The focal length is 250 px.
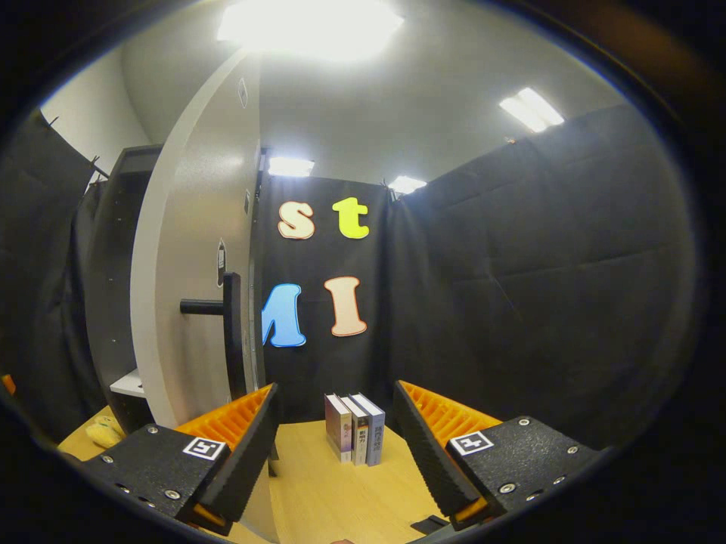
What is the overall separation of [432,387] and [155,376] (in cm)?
98.2

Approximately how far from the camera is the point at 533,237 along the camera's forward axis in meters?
0.660

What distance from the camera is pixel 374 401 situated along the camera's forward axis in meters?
0.981

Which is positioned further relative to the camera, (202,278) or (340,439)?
(340,439)

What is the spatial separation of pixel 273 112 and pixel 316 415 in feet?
7.914

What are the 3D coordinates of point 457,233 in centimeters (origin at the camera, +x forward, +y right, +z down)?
(94.3, 39.6, -18.3)

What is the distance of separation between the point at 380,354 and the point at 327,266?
0.525 metres

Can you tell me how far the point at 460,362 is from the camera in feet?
2.589

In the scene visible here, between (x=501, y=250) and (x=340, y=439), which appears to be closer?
(x=340, y=439)

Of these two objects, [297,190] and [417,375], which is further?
[297,190]

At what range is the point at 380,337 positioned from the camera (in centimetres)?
107.1

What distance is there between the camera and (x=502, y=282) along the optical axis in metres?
0.738

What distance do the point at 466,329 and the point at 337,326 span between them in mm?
533

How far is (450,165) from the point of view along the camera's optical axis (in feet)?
7.792

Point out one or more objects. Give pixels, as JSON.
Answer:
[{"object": "black bar handle", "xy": [229, 332]}]

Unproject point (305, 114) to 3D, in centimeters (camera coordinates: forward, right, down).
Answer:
(161.5, -43.9, -154.5)

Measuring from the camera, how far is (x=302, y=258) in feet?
3.439

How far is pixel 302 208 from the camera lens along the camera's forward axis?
1129 mm
